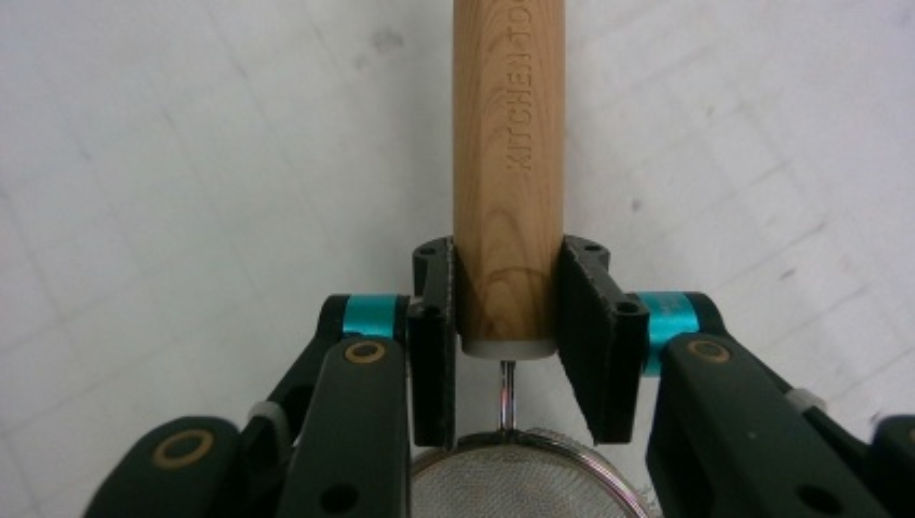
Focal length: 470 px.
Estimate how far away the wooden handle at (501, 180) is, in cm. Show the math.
Actual span ≈ 2.2 cm
Opposite edges: (454, 180), (562, 180)
Apparent span = 562 - 454 = 108 px
Distance = focal length × actual span / apparent span = 470 × 2.2 / 108 = 9.6 cm
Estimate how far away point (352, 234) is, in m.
0.127
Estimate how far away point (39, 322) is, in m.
0.124
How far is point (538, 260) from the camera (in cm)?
9.2
